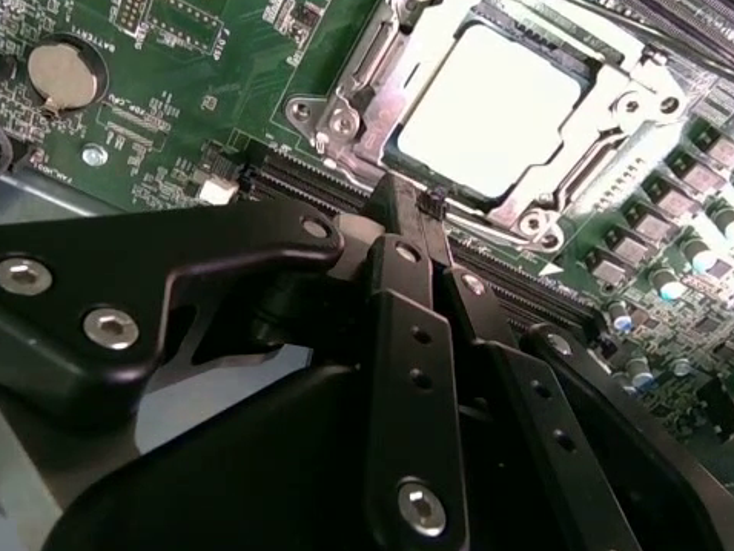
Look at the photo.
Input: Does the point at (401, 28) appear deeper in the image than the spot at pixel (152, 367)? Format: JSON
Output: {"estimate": true}
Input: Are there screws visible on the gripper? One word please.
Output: Yes
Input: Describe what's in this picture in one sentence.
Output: A black gripper reaches over a green motherboard with a CPU socket, memory slots and a coin cell battery.
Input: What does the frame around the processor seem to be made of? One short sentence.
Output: It looks like shiny metal.
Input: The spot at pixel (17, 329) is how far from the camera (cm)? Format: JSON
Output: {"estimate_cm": 6.5}
